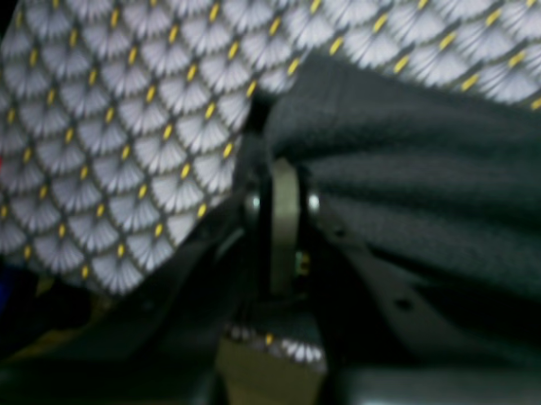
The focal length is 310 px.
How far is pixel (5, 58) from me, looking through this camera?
Maybe 0.194 m.
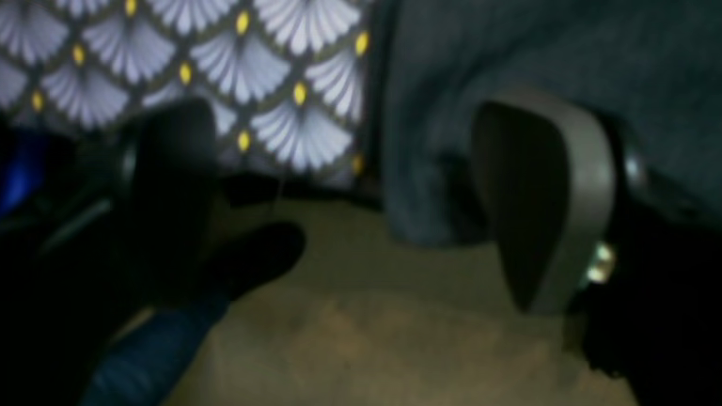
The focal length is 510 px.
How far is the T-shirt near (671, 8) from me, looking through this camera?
Maybe 0.131 m.
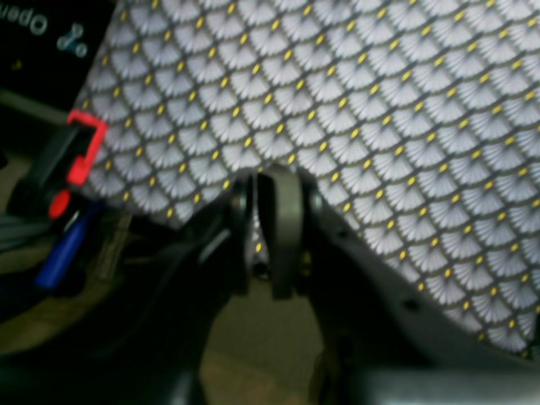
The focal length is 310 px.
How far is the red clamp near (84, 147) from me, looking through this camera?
Maybe 0.241 m.
